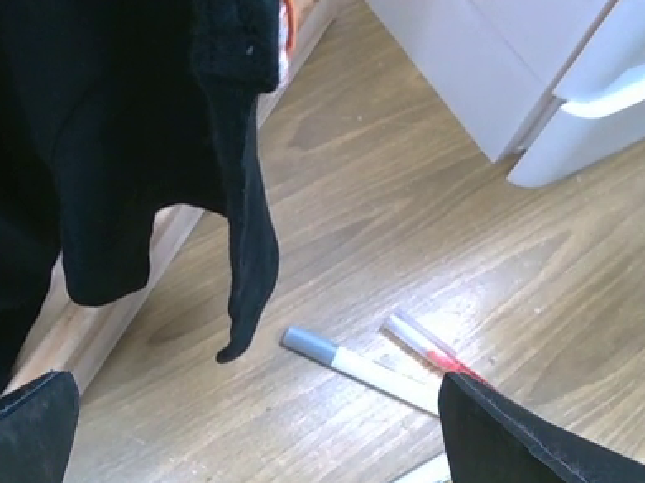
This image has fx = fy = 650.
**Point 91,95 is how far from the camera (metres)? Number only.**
0.186

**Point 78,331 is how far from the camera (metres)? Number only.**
0.299

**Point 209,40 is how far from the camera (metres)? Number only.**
0.104

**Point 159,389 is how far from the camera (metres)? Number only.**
0.343

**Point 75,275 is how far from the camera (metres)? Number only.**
0.246

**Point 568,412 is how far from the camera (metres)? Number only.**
0.372

